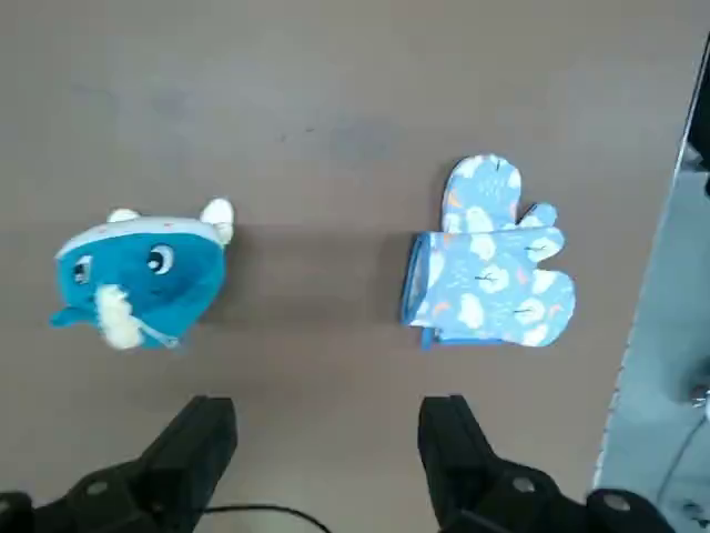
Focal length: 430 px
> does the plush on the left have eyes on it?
Yes, it does.
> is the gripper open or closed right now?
The gripper is open, with its two black jaws spread apart.
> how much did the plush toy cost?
Can't tell from the photo.
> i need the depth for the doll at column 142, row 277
Around 33.8 centimeters.
